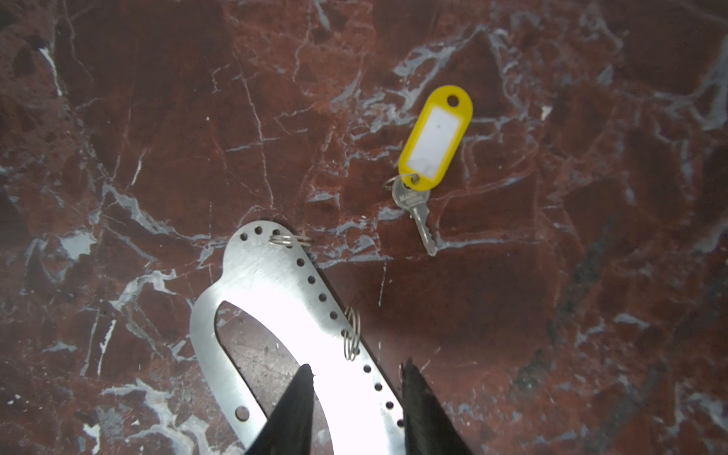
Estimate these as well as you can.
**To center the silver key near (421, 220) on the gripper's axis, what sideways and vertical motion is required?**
Right: 3.4 centimetres / up: 3.5 centimetres.

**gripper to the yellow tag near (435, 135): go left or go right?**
Right.

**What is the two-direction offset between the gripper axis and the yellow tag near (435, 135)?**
Right: 3.9 centimetres / up: 7.0 centimetres.

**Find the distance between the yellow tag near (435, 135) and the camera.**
12.0 centimetres.

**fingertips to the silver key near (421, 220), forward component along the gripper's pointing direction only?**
5.1 centimetres.

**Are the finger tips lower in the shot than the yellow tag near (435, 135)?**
Yes.

